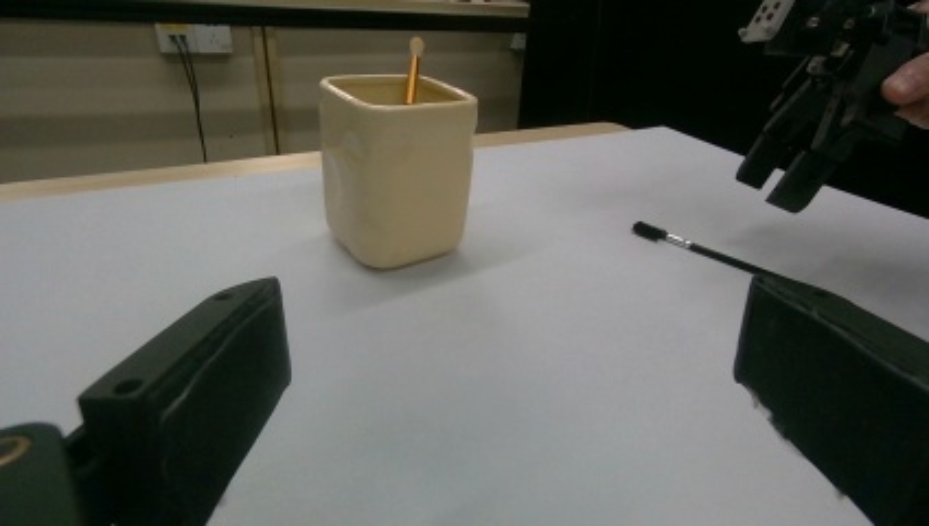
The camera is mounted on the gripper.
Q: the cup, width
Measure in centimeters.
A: 9.7
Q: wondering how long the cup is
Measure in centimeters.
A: 13.6
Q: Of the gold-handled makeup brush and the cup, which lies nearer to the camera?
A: cup
